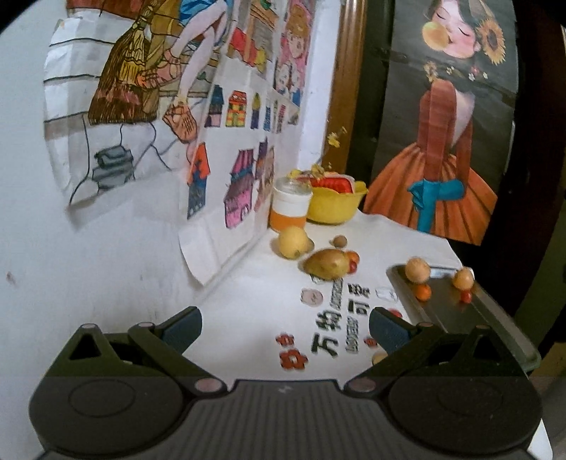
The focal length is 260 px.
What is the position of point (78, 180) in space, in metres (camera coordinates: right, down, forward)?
(-0.128, -0.041, 0.122)

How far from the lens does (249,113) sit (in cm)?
31.5

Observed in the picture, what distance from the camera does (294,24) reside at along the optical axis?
1.321 ft

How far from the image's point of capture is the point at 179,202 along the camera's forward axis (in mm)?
247

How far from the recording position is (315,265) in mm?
414

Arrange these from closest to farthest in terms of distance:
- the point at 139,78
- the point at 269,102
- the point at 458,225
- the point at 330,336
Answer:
the point at 139,78 → the point at 330,336 → the point at 269,102 → the point at 458,225

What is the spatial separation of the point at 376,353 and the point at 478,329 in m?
0.23

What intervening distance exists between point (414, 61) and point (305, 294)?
0.96 meters

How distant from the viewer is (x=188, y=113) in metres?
0.21

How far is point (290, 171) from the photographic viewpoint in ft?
2.32

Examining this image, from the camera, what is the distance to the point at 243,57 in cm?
27.2

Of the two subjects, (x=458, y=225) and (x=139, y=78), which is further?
(x=458, y=225)

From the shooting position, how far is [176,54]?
16.5 centimetres

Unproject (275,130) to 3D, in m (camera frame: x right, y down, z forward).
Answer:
(-0.019, -0.225, 0.479)

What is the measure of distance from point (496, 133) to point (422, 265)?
85.9cm

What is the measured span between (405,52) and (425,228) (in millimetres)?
723

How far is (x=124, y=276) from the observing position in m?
0.19

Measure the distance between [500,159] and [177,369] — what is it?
4.095ft

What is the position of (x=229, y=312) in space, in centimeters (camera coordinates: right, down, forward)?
(-7.0, 8.6, 32.1)

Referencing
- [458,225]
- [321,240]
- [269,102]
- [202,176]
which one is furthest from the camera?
[458,225]

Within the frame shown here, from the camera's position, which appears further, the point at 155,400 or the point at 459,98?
the point at 459,98

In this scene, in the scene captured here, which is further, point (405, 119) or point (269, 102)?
point (405, 119)

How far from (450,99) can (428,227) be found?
54.6cm
